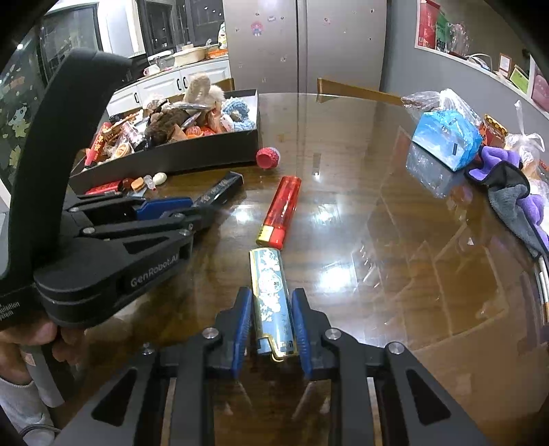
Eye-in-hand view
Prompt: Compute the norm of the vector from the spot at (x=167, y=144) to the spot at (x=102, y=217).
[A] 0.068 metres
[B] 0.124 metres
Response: B

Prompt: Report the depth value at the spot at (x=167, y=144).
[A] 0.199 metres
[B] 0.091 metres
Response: A

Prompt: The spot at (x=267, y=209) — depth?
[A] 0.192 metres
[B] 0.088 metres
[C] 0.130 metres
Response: A

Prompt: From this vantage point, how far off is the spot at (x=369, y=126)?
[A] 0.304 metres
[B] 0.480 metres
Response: A

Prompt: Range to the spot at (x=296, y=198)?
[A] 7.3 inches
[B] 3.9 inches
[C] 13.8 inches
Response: A

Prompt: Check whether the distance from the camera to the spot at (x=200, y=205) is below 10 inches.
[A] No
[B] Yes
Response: B

